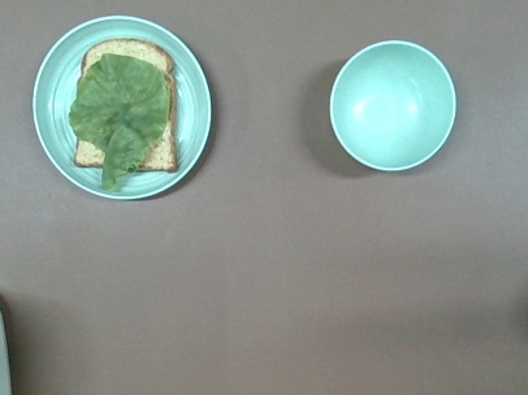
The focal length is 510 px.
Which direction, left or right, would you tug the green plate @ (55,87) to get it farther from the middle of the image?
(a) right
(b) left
(b)
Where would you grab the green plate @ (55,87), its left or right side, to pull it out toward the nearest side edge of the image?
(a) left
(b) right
(a)
